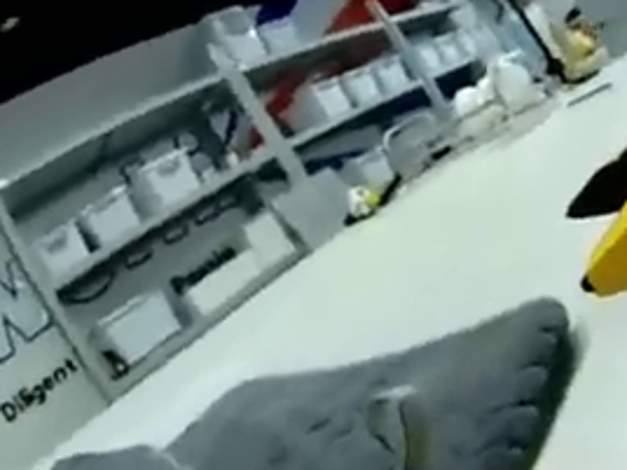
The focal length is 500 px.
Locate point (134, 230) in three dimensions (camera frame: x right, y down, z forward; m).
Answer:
(-0.906, -0.036, 2.401)

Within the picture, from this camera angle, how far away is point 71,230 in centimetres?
230.9

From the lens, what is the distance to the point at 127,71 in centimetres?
323.5

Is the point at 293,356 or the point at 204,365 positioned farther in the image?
the point at 204,365

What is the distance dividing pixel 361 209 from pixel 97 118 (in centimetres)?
237.3

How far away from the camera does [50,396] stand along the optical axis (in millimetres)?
2418

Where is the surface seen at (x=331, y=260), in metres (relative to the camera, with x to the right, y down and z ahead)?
(0.036, 0.053, 1.017)

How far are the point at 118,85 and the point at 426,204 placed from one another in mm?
2913

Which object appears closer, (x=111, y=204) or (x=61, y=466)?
(x=61, y=466)

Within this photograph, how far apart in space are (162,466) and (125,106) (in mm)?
3268

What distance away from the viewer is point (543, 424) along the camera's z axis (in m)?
0.166

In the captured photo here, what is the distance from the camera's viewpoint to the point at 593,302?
22.3 cm

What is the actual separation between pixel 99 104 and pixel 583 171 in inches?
128.05

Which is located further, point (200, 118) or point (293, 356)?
point (200, 118)

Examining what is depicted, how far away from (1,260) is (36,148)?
0.750m

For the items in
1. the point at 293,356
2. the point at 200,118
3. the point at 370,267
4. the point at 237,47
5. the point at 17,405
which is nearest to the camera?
the point at 293,356

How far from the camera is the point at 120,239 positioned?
7.763 ft

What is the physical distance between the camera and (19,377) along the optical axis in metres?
2.356

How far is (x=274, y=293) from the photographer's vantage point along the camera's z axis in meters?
1.120

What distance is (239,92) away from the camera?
276.2cm

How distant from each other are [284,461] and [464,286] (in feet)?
0.665

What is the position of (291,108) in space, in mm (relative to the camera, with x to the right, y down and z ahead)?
(-160, -880, 3377)

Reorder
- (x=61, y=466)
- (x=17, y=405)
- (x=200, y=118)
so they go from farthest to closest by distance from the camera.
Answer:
(x=200, y=118), (x=17, y=405), (x=61, y=466)
